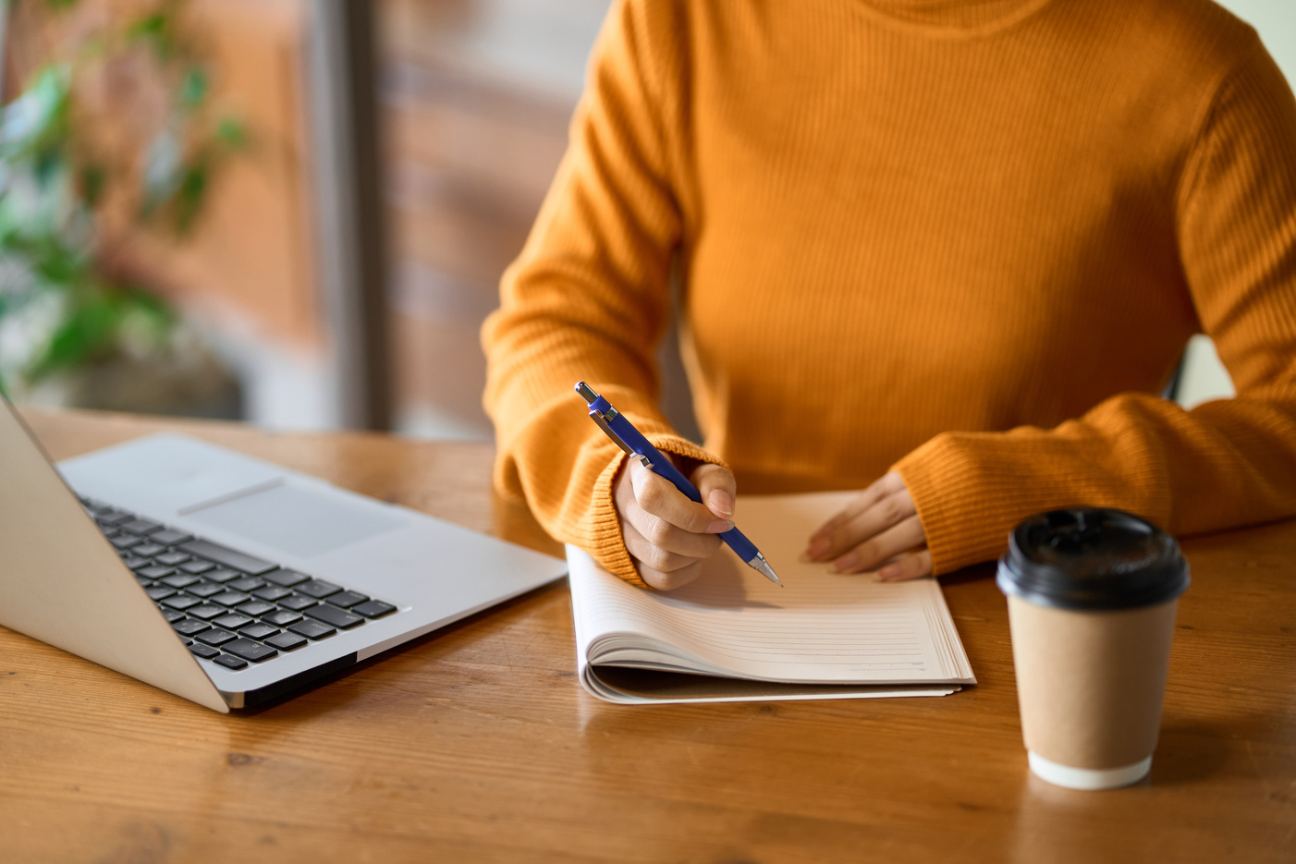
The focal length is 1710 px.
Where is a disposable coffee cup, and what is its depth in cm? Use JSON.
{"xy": [1092, 640], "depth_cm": 70.2}
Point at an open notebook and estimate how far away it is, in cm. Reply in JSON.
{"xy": [766, 625], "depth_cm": 85.8}
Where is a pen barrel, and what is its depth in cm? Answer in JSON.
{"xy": [677, 480], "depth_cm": 87.6}
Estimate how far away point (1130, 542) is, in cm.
70.9
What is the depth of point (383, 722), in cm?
78.7
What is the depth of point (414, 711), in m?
0.80
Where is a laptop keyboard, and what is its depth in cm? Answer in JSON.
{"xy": [231, 593], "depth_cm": 87.7}
